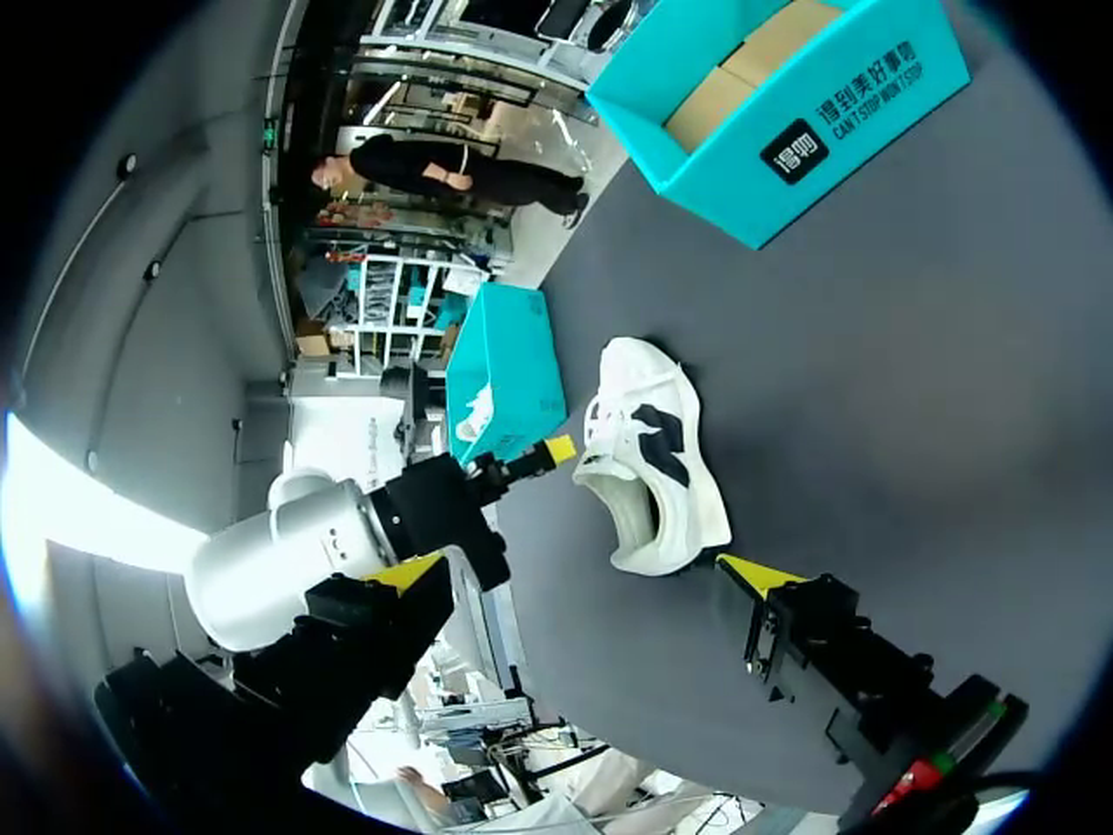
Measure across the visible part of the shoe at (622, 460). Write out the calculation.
True span ≈ 13.6 cm
Endpoints: (576, 472), (697, 442)
Span in the image = sqrt((697 - 576)^2 + (472 - 442)^2) = 125 px
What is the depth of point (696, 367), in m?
0.40
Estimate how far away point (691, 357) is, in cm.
40.9
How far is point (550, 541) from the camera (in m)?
0.72
